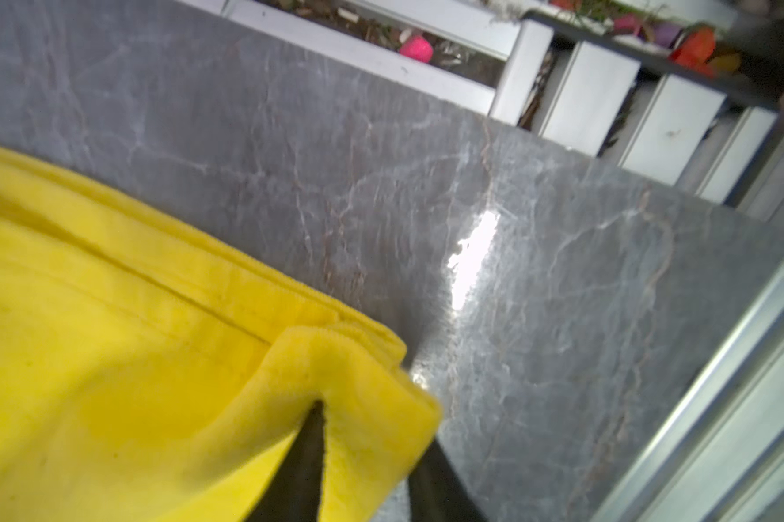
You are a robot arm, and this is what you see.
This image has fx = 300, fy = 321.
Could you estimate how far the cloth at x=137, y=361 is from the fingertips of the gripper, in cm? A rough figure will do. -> 8 cm
